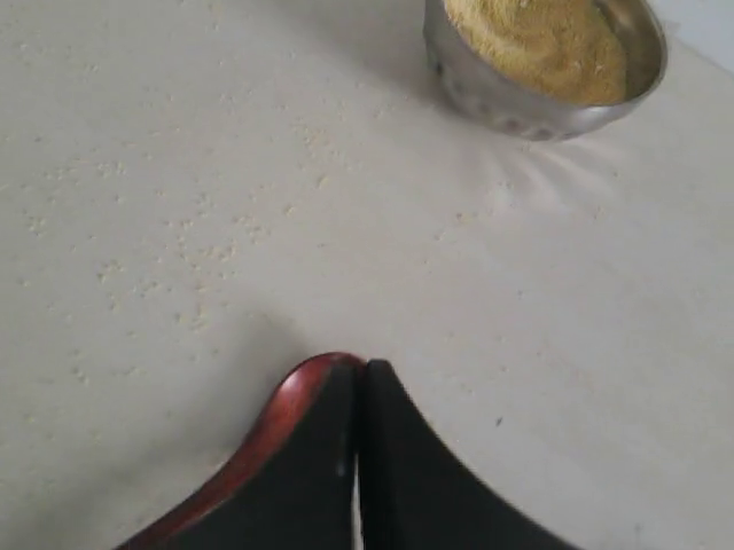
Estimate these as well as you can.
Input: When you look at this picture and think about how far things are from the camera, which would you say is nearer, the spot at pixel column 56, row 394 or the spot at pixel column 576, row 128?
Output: The spot at pixel column 56, row 394.
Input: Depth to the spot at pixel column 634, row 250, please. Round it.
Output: ~34 centimetres.
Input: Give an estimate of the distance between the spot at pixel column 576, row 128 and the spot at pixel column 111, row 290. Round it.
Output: ~24 centimetres.
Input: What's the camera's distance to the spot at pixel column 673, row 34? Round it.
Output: ~43 centimetres.
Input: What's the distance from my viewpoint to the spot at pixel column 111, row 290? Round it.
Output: ~25 centimetres.
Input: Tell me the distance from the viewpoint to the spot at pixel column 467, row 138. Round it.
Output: ~34 centimetres.
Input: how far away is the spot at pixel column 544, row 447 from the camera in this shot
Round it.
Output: ~27 centimetres.
